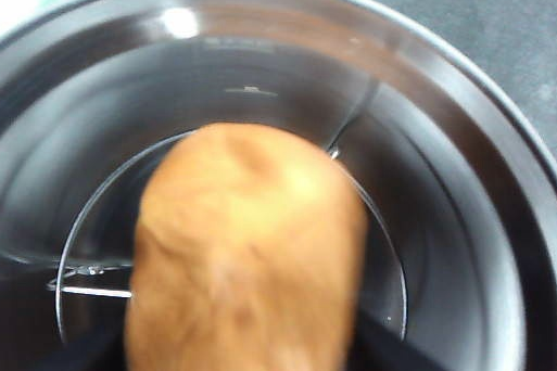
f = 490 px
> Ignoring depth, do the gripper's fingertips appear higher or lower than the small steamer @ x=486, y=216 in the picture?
Lower.
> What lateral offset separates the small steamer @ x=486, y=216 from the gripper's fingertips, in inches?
2.1 in to the right.
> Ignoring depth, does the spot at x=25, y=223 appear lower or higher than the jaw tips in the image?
Higher.
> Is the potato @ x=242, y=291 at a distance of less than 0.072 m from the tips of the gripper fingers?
Yep.
